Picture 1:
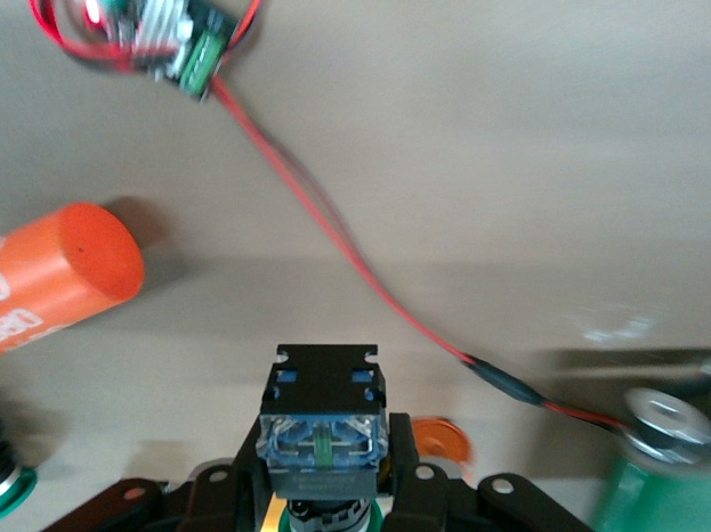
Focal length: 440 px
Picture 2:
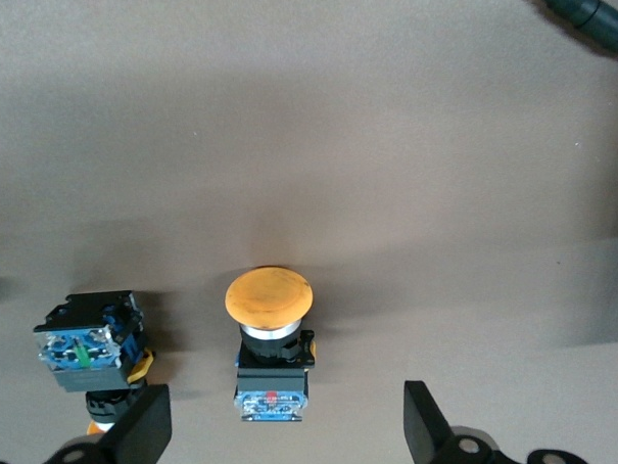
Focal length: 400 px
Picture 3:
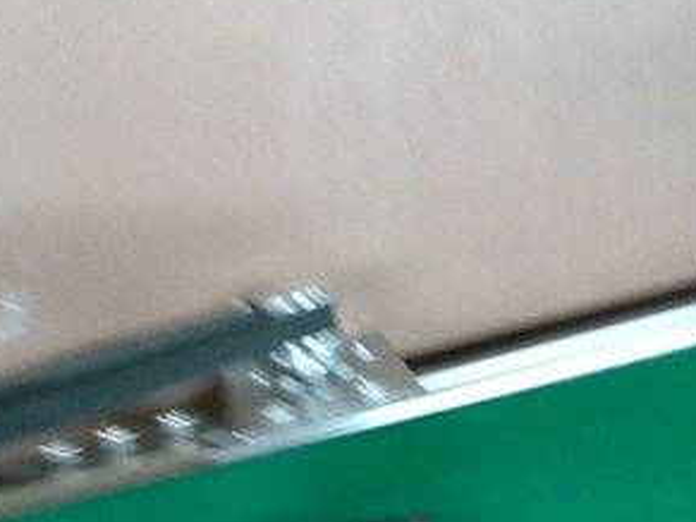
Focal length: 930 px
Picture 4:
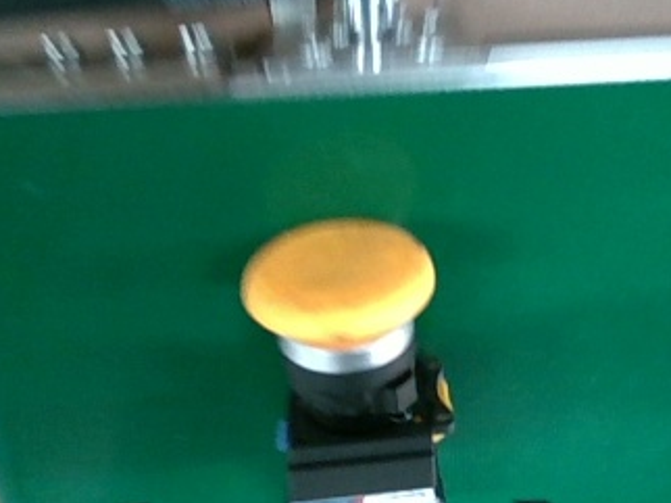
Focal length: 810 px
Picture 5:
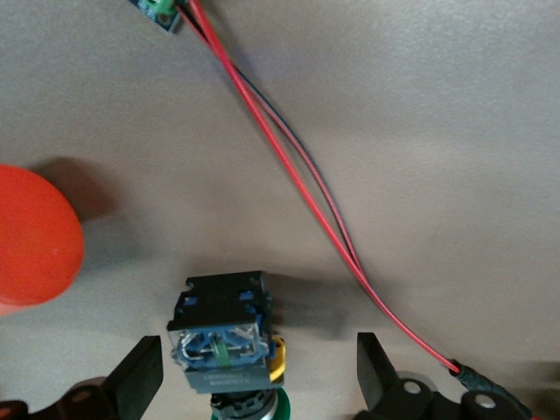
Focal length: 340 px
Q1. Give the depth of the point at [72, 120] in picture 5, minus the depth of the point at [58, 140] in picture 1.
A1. -79 mm

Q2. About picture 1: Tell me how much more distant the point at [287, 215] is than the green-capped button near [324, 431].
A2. 90 mm

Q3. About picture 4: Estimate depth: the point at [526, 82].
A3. 165 mm

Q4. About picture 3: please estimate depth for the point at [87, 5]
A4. 266 mm

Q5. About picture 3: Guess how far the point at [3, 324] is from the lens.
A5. 278 mm

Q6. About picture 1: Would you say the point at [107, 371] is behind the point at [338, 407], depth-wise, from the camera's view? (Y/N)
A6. Y

